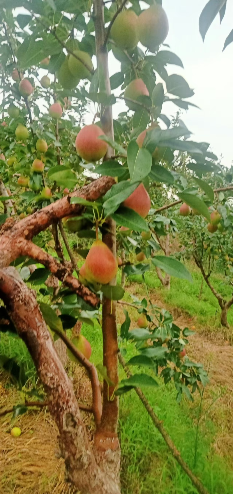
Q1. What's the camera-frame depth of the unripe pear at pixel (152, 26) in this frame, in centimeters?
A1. 70.5 cm

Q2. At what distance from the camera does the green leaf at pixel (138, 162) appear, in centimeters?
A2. 51.9 cm

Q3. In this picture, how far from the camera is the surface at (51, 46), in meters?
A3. 0.772 m

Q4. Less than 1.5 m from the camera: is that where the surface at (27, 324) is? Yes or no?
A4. yes

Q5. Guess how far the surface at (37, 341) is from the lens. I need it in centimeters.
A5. 64.3 cm

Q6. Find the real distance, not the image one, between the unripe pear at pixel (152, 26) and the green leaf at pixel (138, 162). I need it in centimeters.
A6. 38.1 cm

